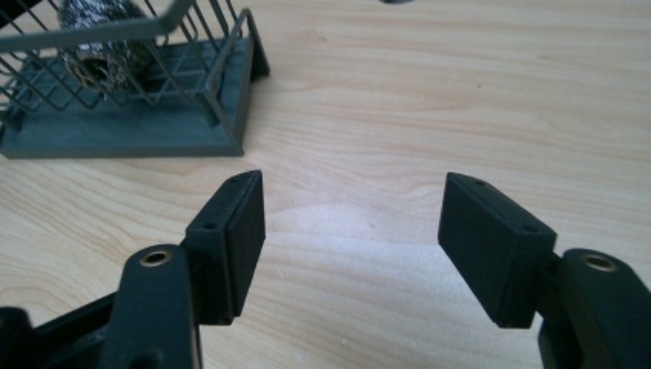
How far back from the lens is the basket at column 131, row 116? A rough figure will do. around 10 inches
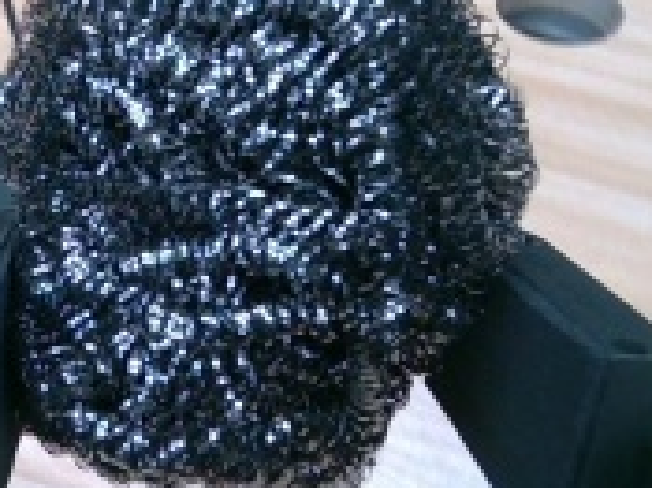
How far back from the lens is pixel column 322, row 363? A rough figure will do. around 3 inches
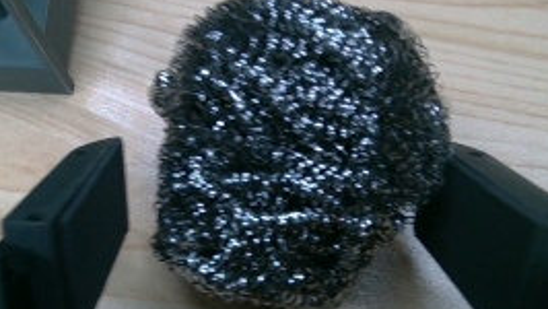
How far back from the lens is pixel column 130, row 40? A rough figure will do. around 6 inches
